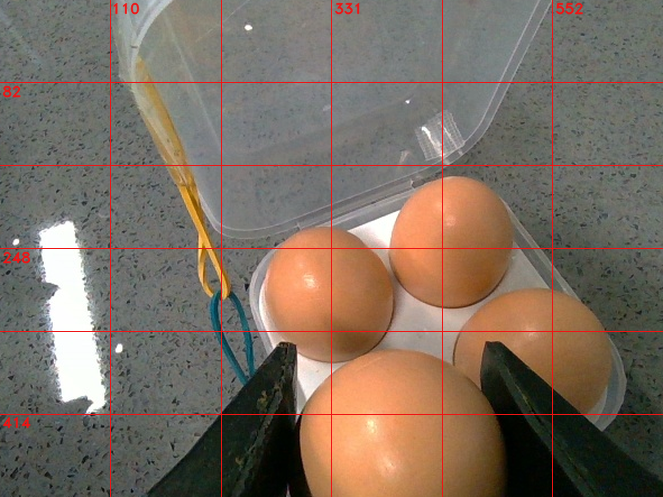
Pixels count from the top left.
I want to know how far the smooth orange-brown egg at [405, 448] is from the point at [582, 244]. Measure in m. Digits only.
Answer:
0.163
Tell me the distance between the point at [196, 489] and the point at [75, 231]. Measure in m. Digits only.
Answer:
0.192
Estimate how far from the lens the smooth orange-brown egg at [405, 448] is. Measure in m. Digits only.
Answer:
0.068
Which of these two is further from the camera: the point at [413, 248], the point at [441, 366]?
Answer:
point at [413, 248]
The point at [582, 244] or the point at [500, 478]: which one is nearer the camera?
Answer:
point at [500, 478]
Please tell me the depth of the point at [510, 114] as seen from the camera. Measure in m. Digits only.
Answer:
0.238
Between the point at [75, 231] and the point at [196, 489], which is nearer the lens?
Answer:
point at [196, 489]
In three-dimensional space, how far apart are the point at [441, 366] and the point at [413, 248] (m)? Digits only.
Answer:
0.064
